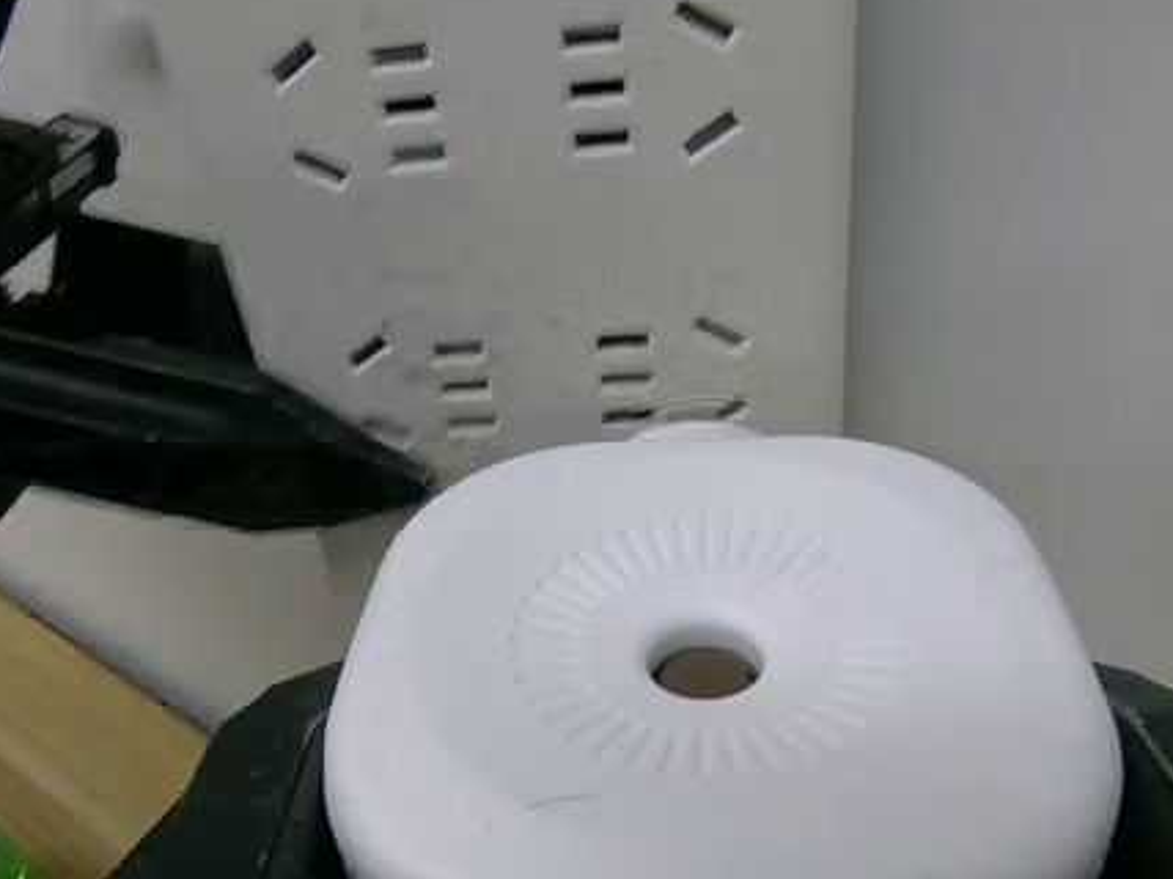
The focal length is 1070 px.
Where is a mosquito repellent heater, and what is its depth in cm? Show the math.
Position in the image: (699, 712)
Opposite edges: (327, 806), (1105, 851)
Size in pixels = √((1105 - 327)² + (851 - 806)²) = 779 px
True size ≈ 5.1 cm
Depth = focal length · true size / size in pixels = 1070 · 5.1 / 779 = 7.0 cm
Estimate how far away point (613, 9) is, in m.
0.133
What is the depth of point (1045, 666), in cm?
7.6
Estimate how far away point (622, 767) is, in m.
0.071
